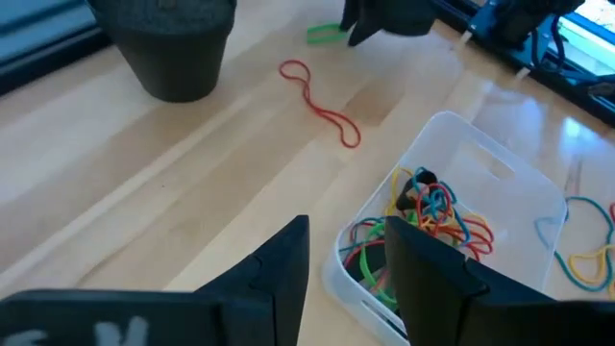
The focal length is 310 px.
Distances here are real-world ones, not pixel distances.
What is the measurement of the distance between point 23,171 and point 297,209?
235mm

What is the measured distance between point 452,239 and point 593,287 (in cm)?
17.3

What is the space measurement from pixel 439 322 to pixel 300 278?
0.04 m

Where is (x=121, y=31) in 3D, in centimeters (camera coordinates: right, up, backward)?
(-14.5, 11.2, -23.7)

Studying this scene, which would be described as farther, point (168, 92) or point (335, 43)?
point (335, 43)

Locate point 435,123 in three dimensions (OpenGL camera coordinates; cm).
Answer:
(12.1, 5.1, -30.0)

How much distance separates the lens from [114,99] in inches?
12.30

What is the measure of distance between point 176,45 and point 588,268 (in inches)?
18.66

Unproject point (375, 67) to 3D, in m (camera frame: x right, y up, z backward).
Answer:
(0.089, 0.149, -0.426)

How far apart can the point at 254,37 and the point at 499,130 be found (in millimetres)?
351

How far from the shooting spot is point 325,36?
436mm

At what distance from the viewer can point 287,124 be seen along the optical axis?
34.5cm

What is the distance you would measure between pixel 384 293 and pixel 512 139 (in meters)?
0.30

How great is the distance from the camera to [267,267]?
0.224 ft

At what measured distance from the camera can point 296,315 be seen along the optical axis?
0.08m

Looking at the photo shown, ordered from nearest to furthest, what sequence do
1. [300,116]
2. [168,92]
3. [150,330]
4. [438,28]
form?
[150,330], [168,92], [300,116], [438,28]

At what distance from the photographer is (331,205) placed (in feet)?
1.01

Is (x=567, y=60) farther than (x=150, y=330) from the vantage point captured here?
Yes

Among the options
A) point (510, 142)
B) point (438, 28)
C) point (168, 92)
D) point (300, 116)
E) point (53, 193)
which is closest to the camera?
point (53, 193)

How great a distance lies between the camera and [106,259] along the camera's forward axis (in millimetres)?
241

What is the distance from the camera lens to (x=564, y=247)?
34.8 cm

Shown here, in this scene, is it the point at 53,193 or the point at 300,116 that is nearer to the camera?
the point at 53,193

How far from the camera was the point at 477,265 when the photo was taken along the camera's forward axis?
0.07m
